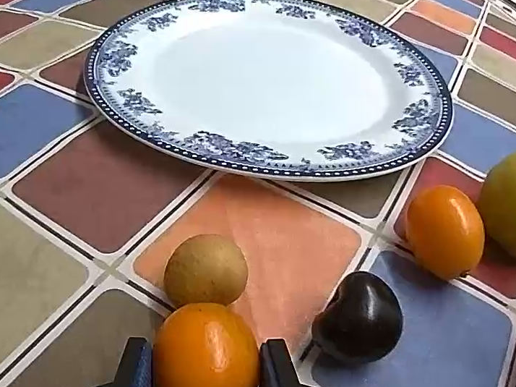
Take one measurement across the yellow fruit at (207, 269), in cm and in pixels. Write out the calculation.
Physical size ≈ 2.6 cm
Endpoints: (165, 271), (247, 268)
Size in pixels = √((247 − 165)² + (271 − 268)²) = 82 px
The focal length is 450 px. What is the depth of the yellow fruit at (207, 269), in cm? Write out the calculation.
Depth = focal length × physical size / size in pixels = 450 × 2.6 / 82 = 14.3 cm
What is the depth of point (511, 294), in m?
0.158
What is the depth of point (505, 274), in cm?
16.4
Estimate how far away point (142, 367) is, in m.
0.106
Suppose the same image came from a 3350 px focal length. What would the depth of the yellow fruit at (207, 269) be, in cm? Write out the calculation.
Depth = focal length × physical size / size in pixels = 3350 × 2.6 / 82 = 106.2 cm
